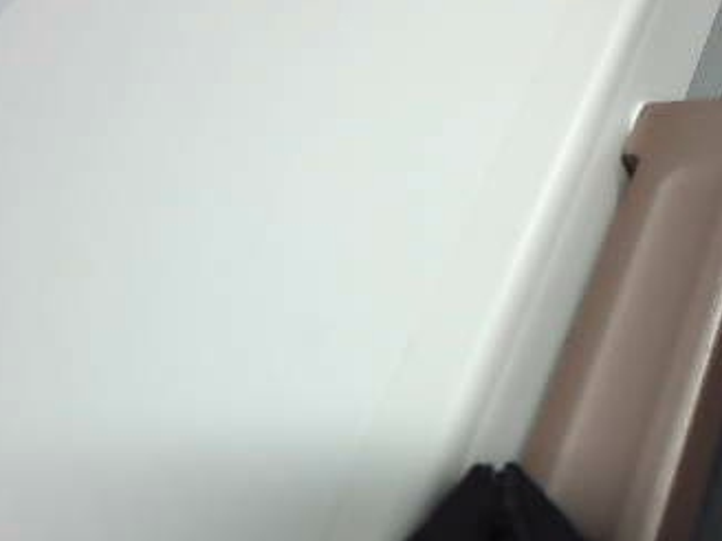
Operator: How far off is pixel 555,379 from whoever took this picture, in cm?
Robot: ~14.4 cm
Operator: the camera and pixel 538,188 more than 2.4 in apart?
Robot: Yes
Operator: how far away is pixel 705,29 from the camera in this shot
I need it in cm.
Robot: ~18.4 cm
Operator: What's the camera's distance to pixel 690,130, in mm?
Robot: ~156 mm
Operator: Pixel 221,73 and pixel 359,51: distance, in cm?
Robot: ~3.6 cm
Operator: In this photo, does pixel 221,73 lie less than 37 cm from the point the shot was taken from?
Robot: Yes
